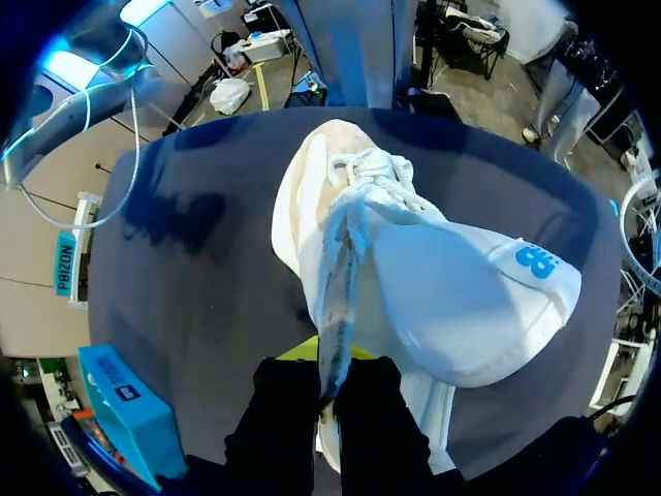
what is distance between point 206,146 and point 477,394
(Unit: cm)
approx. 64.2 centimetres
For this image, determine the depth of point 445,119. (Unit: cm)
approx. 26.9 centimetres
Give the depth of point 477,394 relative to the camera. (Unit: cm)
approx. 20.5 centimetres
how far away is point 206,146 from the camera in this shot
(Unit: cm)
approx. 35.9 centimetres
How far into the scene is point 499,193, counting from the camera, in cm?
approx. 23.9 centimetres
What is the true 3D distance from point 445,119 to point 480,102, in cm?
approx. 145.6 centimetres
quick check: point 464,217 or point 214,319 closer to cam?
point 464,217
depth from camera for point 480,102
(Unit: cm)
approx. 100.2 centimetres
